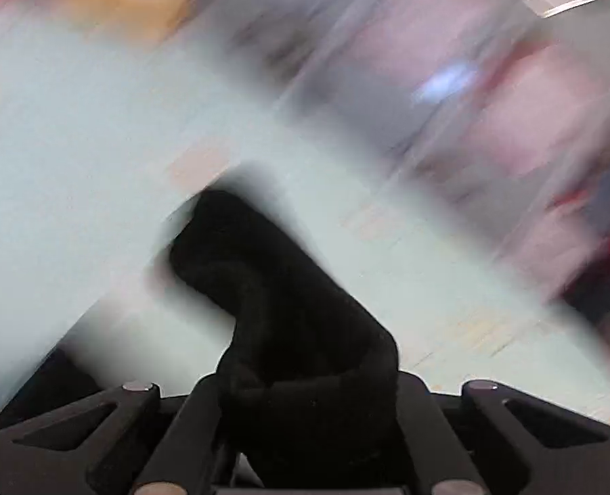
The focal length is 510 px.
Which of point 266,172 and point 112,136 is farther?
point 266,172

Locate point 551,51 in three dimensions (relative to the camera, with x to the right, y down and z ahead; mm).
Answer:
(1225, -963, 2158)

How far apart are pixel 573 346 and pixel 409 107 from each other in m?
1.407

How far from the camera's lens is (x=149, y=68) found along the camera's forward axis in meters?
0.840

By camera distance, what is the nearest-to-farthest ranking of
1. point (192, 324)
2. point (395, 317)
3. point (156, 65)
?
point (192, 324)
point (395, 317)
point (156, 65)

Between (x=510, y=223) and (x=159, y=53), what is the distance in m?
2.038

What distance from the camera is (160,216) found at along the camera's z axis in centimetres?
48.2

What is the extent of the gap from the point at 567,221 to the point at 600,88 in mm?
722

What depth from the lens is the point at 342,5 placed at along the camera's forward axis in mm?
2249

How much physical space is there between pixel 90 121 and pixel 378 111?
2.027 meters

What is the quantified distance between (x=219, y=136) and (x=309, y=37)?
1759 millimetres

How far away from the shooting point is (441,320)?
0.797m

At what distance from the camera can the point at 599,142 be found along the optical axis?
2257 mm

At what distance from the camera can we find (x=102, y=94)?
60.9 cm

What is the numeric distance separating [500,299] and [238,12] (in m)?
1.885

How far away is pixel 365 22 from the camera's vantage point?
2261mm

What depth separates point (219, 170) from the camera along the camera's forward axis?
0.677 meters

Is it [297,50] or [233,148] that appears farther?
[297,50]

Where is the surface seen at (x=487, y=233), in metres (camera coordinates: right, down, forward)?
(0.945, -0.067, 2.500)

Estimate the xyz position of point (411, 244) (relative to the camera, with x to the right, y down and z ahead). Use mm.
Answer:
(230, -6, 1075)

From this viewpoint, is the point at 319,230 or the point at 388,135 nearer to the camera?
the point at 319,230

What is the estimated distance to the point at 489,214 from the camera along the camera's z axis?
2467 mm

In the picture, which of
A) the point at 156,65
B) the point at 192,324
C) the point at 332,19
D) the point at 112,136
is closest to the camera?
the point at 192,324
